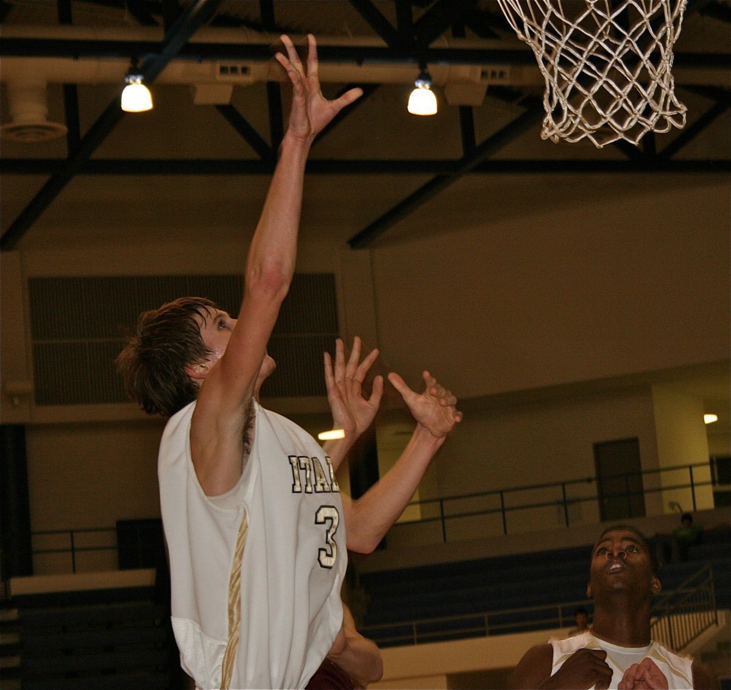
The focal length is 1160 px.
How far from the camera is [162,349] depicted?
9.71ft

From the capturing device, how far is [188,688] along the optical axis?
538 inches

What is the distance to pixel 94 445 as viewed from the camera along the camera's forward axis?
1673 cm

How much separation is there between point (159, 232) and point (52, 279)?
5.37 feet

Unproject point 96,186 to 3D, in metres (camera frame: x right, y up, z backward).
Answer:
(-3.75, 2.22, -16.14)

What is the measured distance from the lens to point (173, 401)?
3002 mm

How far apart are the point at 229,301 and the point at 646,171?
6.03 m

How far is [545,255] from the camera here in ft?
54.2

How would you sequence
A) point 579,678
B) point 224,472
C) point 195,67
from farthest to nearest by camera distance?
point 195,67, point 579,678, point 224,472

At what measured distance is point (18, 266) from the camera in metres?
15.9

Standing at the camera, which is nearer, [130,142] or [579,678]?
[579,678]

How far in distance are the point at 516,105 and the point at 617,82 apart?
208 inches

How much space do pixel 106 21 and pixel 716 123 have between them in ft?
27.7

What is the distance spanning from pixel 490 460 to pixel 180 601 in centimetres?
1567

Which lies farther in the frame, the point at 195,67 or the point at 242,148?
the point at 242,148

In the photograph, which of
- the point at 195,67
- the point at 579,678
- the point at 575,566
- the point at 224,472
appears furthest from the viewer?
the point at 575,566

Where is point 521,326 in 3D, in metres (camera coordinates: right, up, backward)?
(2.26, 0.26, -16.72)

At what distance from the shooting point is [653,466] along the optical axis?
1717 cm

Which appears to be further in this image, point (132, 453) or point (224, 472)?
point (132, 453)

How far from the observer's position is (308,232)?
17.3 meters

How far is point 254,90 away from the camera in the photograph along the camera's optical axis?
16609 mm

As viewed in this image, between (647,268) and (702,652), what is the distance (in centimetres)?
538

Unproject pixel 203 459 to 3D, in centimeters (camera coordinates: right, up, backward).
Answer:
(-39, -27, -277)
